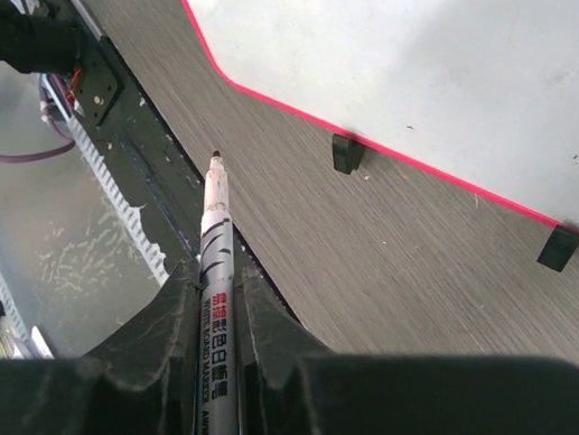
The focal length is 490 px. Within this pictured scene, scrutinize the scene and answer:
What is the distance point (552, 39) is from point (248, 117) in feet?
0.878

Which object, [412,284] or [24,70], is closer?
[412,284]

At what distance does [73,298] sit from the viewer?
0.629 metres

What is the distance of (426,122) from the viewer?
0.280m

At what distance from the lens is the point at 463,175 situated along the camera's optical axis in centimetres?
29.6

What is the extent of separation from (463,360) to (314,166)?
14.20 inches

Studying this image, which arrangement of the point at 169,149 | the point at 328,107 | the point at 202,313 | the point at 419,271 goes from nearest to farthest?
1. the point at 202,313
2. the point at 328,107
3. the point at 419,271
4. the point at 169,149

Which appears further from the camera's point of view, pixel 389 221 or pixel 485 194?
pixel 389 221

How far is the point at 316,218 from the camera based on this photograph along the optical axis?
0.399 meters

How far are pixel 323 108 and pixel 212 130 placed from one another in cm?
14.6

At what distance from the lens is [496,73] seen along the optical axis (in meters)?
0.222

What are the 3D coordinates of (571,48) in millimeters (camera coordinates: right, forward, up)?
(104, 193, 62)

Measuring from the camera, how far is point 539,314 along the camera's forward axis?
317 mm

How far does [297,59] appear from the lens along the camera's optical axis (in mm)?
314

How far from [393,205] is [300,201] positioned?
7.9 centimetres

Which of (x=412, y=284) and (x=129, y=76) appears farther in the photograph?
(x=129, y=76)

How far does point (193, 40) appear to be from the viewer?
450 millimetres

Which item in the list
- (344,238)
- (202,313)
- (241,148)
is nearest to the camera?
(202,313)

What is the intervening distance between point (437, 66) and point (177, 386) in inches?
8.36

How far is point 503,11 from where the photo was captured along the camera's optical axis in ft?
0.648

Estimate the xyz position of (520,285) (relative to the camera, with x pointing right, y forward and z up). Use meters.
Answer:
(0.142, 0.321, -0.042)

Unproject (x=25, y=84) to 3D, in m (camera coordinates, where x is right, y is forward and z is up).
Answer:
(-0.370, 0.636, 0.186)

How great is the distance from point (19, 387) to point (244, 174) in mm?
407
